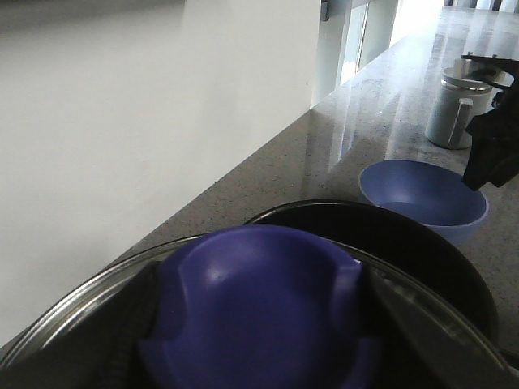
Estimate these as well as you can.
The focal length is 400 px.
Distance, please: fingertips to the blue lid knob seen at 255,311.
2.2 cm

